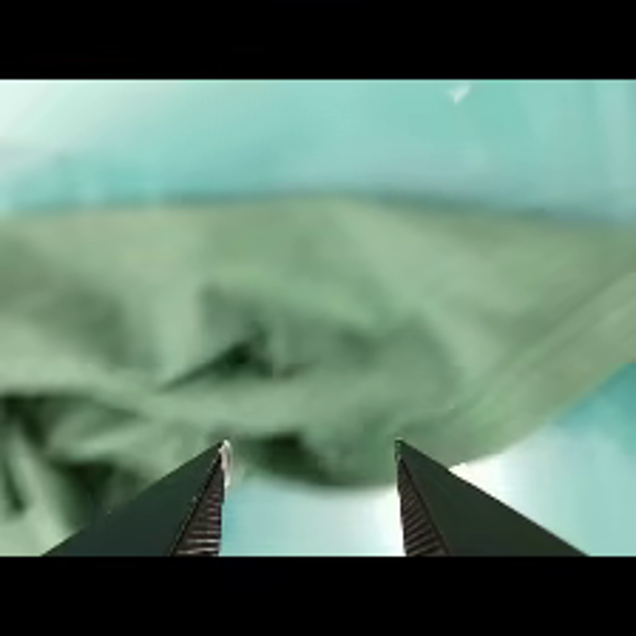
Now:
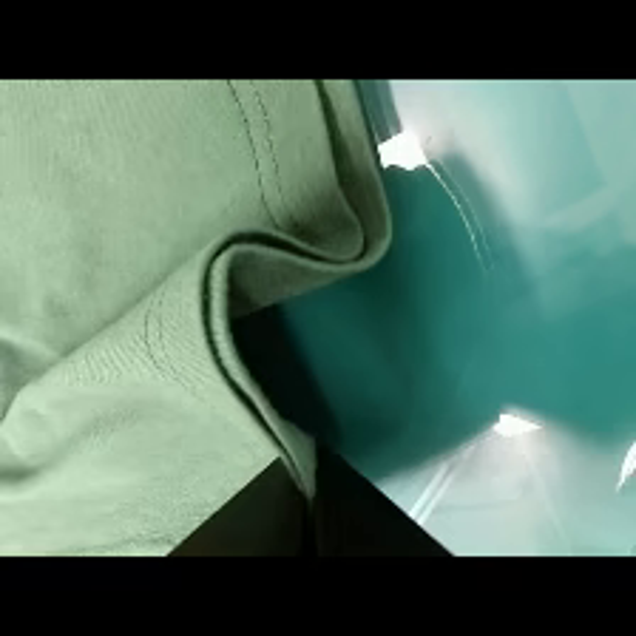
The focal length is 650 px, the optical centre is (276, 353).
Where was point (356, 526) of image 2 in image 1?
on the gripper
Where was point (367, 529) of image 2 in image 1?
on the gripper
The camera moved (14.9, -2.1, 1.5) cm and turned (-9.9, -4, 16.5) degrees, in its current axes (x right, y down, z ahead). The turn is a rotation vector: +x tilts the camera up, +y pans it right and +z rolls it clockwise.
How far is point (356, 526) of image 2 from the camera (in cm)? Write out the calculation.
In image 1: it moves with the camera, so can't triangulate
Depth by eye ≈ 13.8 cm
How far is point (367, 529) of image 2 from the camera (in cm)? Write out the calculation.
In image 1: it moves with the camera, so can't triangulate
Depth by eye ≈ 13.6 cm
